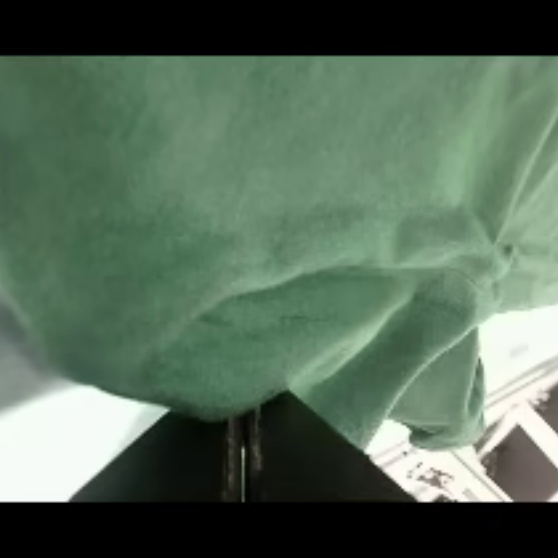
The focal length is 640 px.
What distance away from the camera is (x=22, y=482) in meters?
0.149

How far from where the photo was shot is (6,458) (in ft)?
0.456

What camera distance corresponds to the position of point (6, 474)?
143 millimetres

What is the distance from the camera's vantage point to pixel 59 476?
15.7 cm
